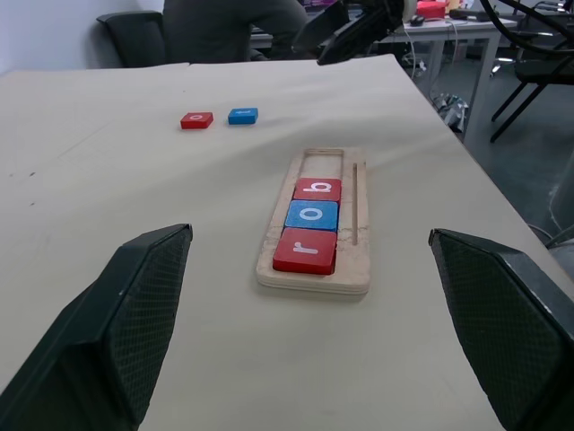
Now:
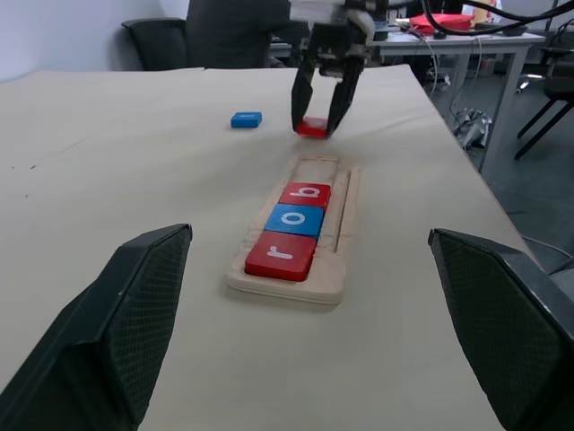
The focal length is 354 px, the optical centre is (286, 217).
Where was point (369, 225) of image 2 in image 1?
[382, 217]
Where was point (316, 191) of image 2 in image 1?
[327, 186]
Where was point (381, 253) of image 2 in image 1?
[398, 243]
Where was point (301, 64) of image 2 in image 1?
moved
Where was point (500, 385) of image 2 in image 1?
on the gripper
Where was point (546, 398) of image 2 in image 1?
on the gripper
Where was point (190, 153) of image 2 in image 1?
[193, 153]
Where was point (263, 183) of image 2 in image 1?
[272, 180]
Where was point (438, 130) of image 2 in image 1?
[431, 120]
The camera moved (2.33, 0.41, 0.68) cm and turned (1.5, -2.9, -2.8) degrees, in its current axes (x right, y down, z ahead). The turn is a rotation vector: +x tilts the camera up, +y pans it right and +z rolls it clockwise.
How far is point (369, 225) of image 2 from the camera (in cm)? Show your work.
In image 1: (382, 217)
Lens distortion: small
Without the rotation = (382, 217) rotated by (-1.5, 2.9, 2.8) degrees = (401, 232)
Parallax in x = 401 − 369 = 32 px
Pixels from centre = 401 − 286 = 115 px
Depth = (focal length × move right − pixels from centre × move ahead) / parallax = (354 × 2.33 − 115 × 0.68) / 32 = (824.82 − 78.2) / 32 = 746.62 / 32 = 23.3 cm
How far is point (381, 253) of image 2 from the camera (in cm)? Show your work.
In image 1: (398, 243)
Lens distortion: small
Without the rotation = (398, 243) rotated by (-1.5, 2.9, 2.8) degrees = (417, 259)
Parallax in x = 417 − 381 = 36 px
Pixels from centre = 417 − 286 = 131 px
Depth = (focal length × move right − pixels from centre × move ahead) / parallax = (354 × 2.33 − 131 × 0.68) / 36 = (824.82 − 89.08) / 36 = 735.74 / 36 = 20.4 cm
